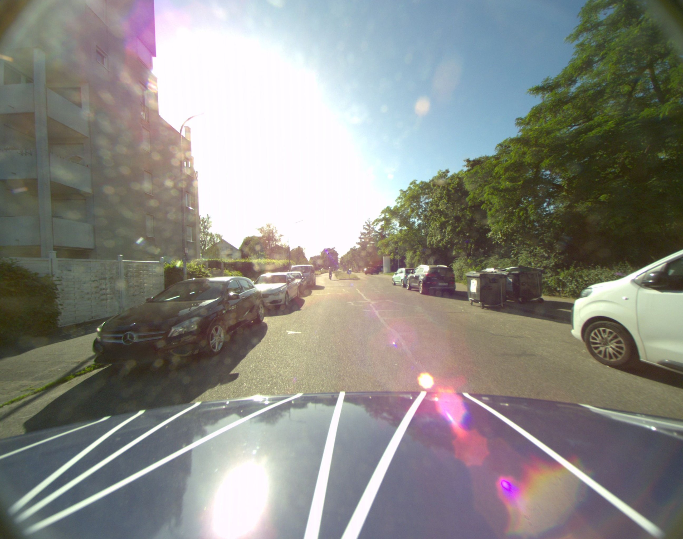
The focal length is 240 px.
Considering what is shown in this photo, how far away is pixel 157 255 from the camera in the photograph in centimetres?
1582

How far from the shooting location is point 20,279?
538 centimetres

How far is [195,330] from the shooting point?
3.99m

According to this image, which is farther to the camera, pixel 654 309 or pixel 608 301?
pixel 608 301

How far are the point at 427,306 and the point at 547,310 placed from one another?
12.6 ft

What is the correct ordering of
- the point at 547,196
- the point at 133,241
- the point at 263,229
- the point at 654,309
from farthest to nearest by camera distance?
the point at 263,229
the point at 133,241
the point at 547,196
the point at 654,309

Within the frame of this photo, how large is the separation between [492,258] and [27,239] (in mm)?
22782

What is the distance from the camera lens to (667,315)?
2892 millimetres

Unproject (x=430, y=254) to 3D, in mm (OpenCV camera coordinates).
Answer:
(10781, -2129, 29635)

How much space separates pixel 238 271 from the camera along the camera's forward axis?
1981 centimetres

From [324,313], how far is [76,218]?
13512 mm

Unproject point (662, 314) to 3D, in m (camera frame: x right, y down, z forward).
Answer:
(3.90, 0.52, 2.92)

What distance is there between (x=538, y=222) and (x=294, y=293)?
38.1 ft

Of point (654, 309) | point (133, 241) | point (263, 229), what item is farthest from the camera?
point (263, 229)

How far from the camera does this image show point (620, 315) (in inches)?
133

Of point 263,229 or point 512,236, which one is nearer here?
point 512,236

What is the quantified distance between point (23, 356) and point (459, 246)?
22.7m

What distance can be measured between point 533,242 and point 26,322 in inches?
681

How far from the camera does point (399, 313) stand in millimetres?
8288

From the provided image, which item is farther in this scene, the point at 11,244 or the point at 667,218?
the point at 11,244

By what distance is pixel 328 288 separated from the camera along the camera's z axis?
19.9m

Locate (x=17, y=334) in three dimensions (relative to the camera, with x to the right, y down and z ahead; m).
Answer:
(-7.10, 1.37, 5.23)

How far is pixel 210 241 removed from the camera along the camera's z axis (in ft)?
174
